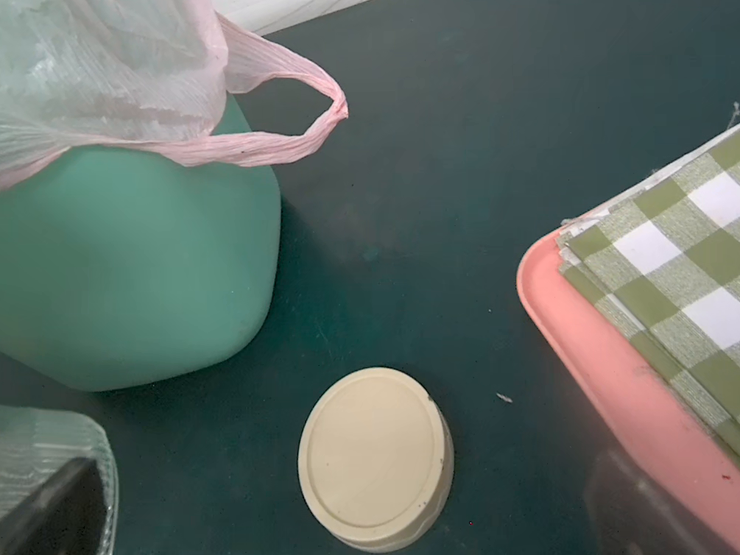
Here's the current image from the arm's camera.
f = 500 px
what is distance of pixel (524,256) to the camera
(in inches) about 12.2 inches
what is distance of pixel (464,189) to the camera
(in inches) about 14.5 inches
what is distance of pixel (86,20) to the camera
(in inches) about 7.6 inches
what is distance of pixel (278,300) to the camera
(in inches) about 14.5 inches
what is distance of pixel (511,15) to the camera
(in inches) about 18.4 inches
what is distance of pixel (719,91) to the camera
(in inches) about 13.4 inches
